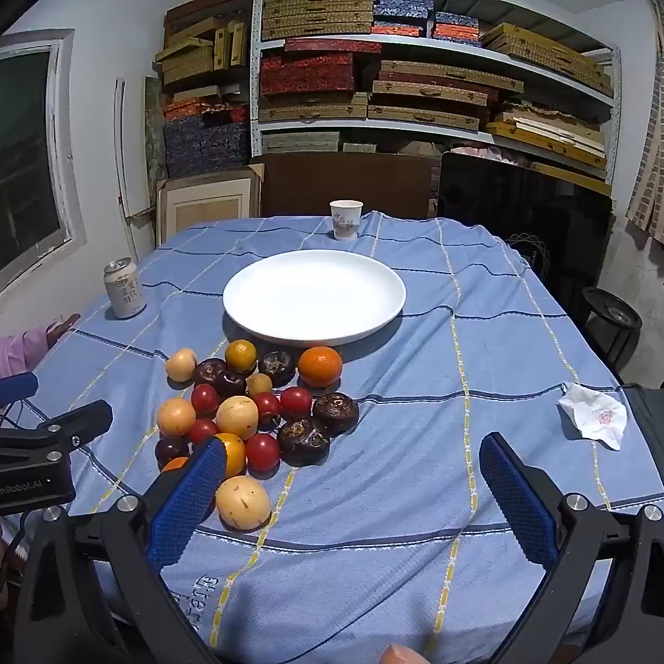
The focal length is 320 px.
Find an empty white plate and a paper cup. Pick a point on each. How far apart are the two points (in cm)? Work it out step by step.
Empty white plate: pixel (315, 294), depth: about 47.2 cm
Paper cup: pixel (346, 218), depth: about 64.9 cm
Gap across the image: about 20.5 cm
Depth gap = 64.9 - 47.2 = 17.7 cm
Distance = sqrt(gap across the image^2 + depth gap^2) = sqrt(20.5^2 + 17.7^2) = 27.1 cm
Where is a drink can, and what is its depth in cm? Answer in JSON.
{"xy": [124, 287], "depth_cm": 40.0}
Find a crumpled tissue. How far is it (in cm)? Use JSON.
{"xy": [596, 415], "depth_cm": 26.6}
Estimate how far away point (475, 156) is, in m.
1.163
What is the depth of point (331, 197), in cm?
140.5
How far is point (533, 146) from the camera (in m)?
1.138
